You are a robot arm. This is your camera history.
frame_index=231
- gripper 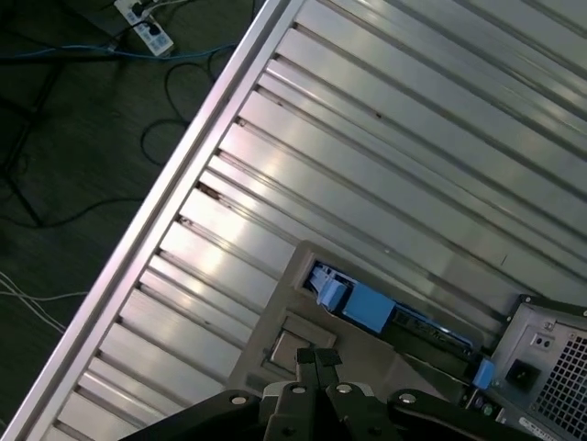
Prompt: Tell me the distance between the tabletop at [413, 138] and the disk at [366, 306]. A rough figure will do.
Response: Around 9 in

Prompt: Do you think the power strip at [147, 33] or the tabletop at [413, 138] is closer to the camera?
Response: The tabletop

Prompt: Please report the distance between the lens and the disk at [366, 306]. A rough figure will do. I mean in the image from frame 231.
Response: Around 9 in

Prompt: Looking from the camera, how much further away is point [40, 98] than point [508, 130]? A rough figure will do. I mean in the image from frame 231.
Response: Around 30 in

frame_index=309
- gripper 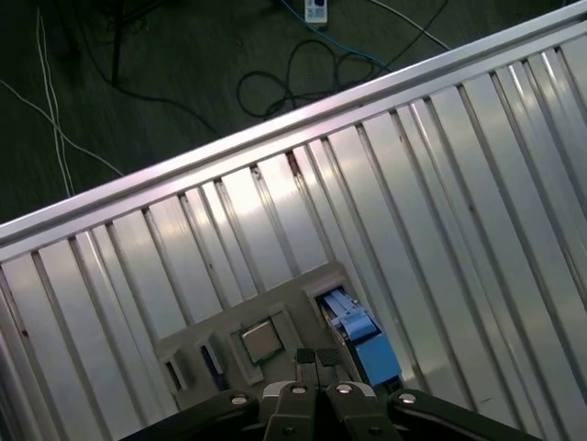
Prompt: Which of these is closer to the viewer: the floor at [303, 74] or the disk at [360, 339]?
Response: The disk

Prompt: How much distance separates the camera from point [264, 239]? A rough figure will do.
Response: Around 15 in

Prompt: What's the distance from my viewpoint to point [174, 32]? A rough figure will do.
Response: Around 48 in

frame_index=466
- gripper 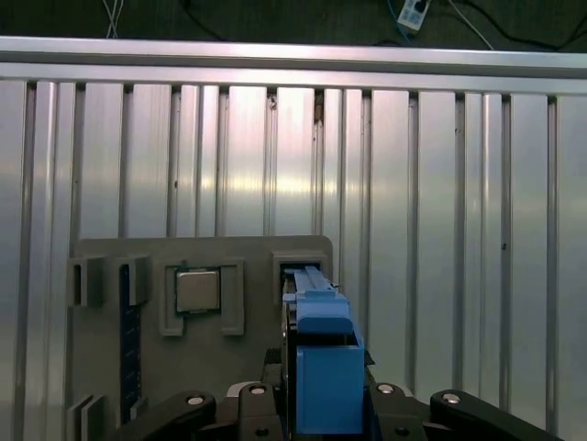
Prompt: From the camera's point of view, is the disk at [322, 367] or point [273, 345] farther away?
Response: Point [273, 345]

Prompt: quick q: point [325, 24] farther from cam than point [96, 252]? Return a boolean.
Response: True

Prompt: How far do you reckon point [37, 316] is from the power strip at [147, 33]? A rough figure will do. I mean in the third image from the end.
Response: Around 39 in

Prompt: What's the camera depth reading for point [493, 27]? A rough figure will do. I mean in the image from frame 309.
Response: Around 50 in

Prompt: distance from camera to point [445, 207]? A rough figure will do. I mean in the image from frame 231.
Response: Around 15 in

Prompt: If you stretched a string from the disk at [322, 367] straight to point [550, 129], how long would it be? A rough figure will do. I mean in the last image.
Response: Around 13 in

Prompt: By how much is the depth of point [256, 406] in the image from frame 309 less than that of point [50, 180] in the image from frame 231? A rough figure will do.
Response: 42 in

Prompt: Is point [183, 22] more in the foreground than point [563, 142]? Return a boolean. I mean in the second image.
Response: False

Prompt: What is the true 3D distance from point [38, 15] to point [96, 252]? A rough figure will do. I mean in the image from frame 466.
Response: Around 50 in

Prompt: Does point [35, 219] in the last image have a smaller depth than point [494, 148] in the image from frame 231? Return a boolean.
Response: True

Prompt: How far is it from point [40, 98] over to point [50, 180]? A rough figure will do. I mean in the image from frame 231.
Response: Around 10 in

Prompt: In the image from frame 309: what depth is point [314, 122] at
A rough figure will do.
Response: Around 15 in

